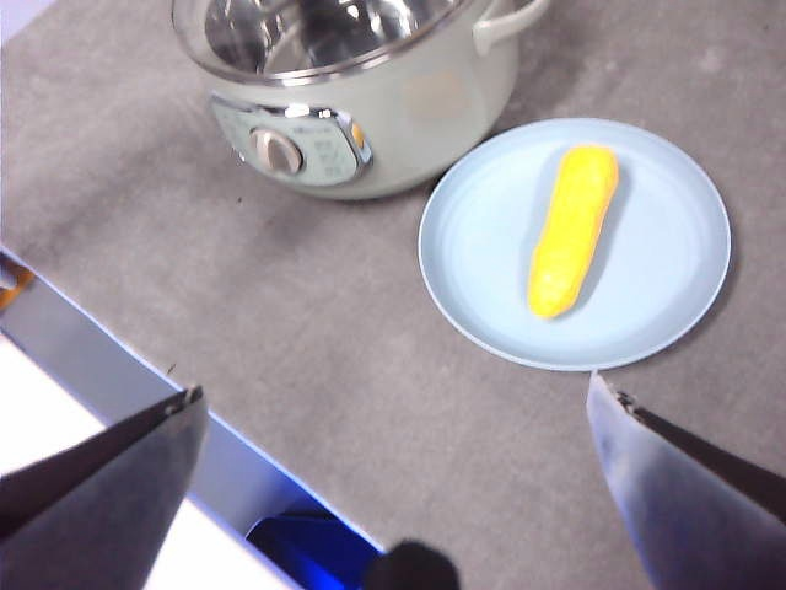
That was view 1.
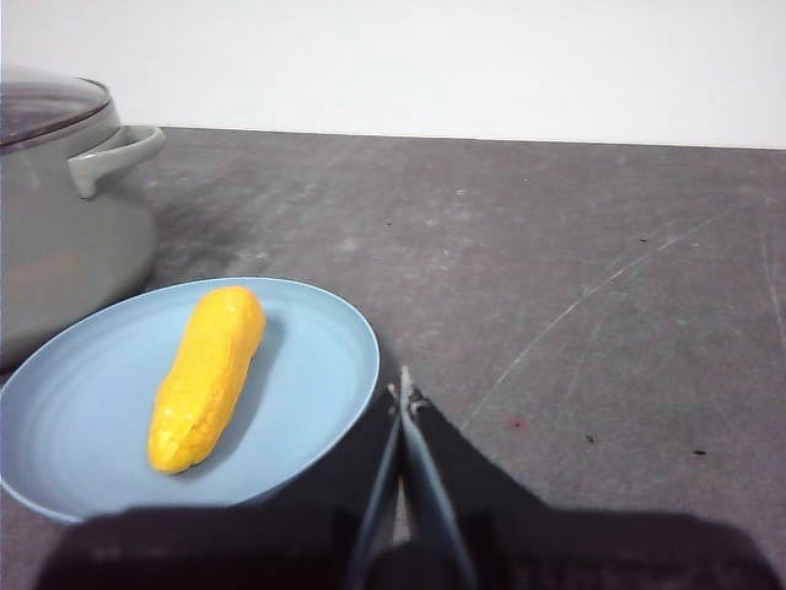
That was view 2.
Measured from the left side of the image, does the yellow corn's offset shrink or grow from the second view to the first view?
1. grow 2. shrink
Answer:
1. grow
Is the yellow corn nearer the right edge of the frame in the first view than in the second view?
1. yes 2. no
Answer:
1. yes
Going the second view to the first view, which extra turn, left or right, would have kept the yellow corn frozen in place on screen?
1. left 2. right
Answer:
2. right
